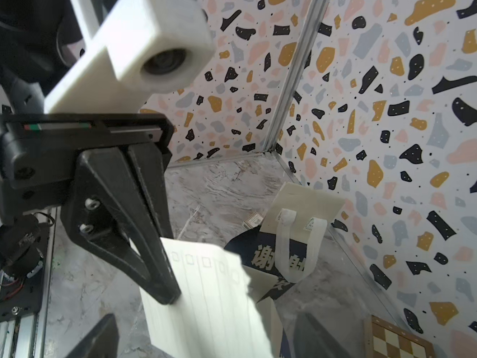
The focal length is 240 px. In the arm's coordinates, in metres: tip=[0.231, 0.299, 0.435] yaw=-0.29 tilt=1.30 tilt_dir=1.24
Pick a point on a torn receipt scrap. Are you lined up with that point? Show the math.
Torn receipt scrap: at (209, 330)
Spot straight below the gripper: (199, 354)
Gap right in the image ≈ 0.003 m
Gap up in the image ≈ 0.006 m
Image right, in the arm's axes = (cos(yaw), sin(yaw)) = (cos(-0.29), sin(-0.29)) = (0.958, -0.286)
Image up, in the arm's axes = (-sin(yaw), cos(yaw)) = (0.286, 0.958)
Move = gap right · image right + gap up · image up = 0.003 · (0.958, -0.286) + 0.006 · (0.286, 0.958) = (0.005, 0.005) m
Goal = tip + move = (0.231, 0.299) + (0.005, 0.005) = (0.236, 0.304) m
Length of the move = √(0.005² + 0.005²) = 0.007 m
Lined up (within 0.02 m)? 0.007 < 0.02, so yes
